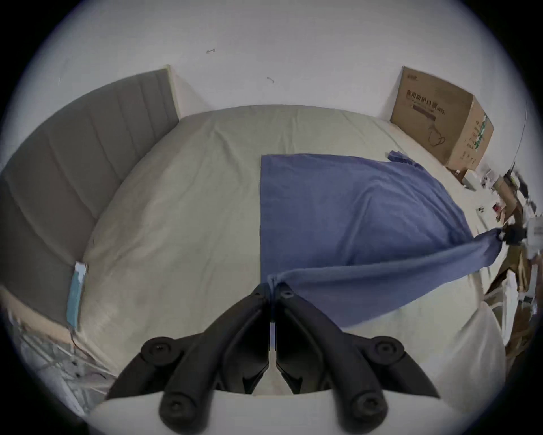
Q: Give the depth of the surface at (257, 100) relative to the camera. Round it.
A: 80 centimetres
Q: Pick the nearer of the surface at (283, 140) and the surface at (138, 283).
A: the surface at (138, 283)
Q: The surface at (334, 172) — depth? Round it.
A: 37 centimetres
Q: how about the surface at (190, 264), is it farther than 10 centimetres from the camera
A: yes
Q: What's the z-distance of the surface at (234, 236) from the camera? Round it.
A: 26 centimetres
Q: Estimate depth: the surface at (174, 254). Round it.
A: 24 centimetres
